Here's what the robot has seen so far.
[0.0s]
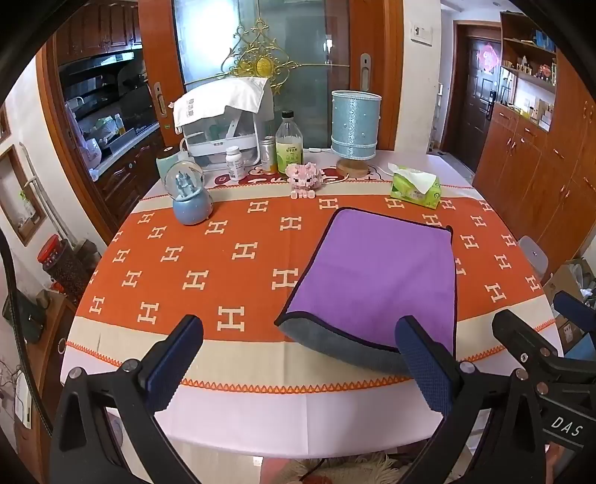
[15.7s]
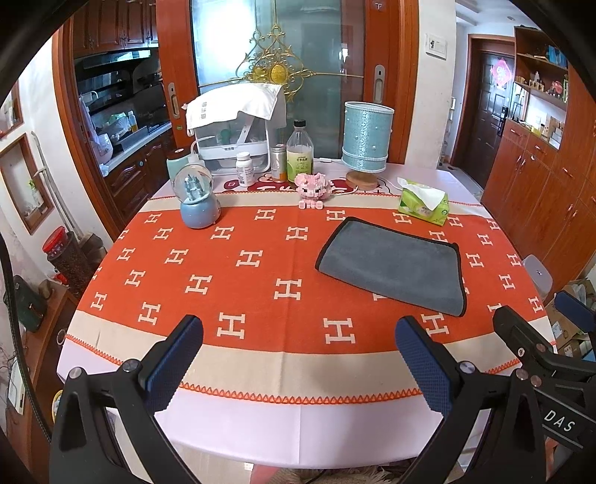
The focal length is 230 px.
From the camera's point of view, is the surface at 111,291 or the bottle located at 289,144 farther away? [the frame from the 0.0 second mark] the bottle located at 289,144
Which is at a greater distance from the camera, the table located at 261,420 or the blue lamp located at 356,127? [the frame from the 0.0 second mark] The blue lamp lies farther out.
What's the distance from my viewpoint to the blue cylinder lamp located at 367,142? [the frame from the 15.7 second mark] About 532mm from the camera.
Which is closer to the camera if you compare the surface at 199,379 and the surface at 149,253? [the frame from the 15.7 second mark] Pretty sure it's the surface at 199,379.
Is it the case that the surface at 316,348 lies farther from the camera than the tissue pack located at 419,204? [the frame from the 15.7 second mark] no
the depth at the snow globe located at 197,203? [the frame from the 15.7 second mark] 493mm.
